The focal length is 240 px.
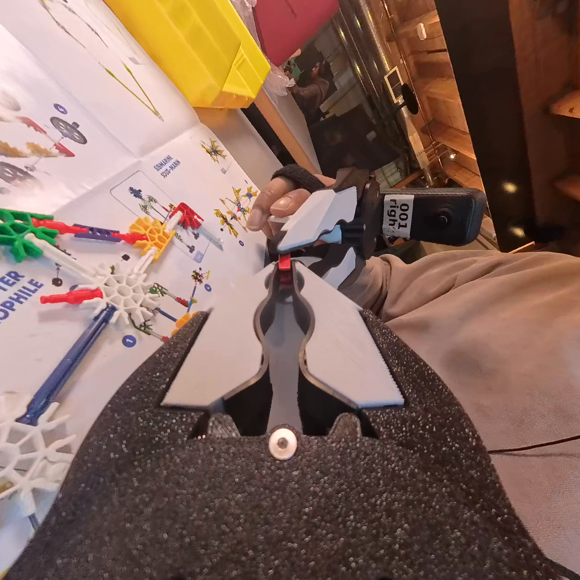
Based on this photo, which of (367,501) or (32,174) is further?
(32,174)

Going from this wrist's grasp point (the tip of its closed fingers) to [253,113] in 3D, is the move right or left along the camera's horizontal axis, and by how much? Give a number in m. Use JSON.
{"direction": "left", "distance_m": 0.082}

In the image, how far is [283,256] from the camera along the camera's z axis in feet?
0.445

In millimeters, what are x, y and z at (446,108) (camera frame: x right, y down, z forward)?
(2999, -3486, 4668)

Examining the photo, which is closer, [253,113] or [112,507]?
[112,507]

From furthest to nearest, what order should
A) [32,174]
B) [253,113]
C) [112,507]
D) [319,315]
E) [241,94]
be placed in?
[253,113]
[241,94]
[32,174]
[319,315]
[112,507]

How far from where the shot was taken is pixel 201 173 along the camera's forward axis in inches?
10.54

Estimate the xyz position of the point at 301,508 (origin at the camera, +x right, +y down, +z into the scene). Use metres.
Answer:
(0.002, 0.039, 0.043)

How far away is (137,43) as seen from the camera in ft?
0.929

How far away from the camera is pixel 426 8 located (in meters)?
3.795

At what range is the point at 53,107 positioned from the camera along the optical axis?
156 millimetres

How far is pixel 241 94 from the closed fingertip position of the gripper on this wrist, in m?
0.376

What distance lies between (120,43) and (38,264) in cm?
29.0

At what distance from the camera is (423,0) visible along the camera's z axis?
3.752m

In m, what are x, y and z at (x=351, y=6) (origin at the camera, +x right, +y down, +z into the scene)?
(1.034, -4.762, 4.092)

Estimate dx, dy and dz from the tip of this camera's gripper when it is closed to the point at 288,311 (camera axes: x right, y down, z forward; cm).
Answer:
(-0.2, 3.9, 13.0)

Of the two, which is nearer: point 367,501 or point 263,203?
point 367,501

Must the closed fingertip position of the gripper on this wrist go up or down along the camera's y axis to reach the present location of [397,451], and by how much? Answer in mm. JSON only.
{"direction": "down", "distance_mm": 48}

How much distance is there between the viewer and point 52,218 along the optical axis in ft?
0.390

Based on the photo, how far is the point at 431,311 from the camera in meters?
0.310

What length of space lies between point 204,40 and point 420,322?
419 mm

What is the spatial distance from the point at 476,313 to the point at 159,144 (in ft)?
1.233

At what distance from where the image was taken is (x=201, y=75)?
0.299m

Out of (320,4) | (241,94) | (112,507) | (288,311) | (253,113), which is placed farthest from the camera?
(320,4)

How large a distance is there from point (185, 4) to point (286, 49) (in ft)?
2.205

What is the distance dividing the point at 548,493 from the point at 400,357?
19.6cm

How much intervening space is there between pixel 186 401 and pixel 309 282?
7.1 centimetres
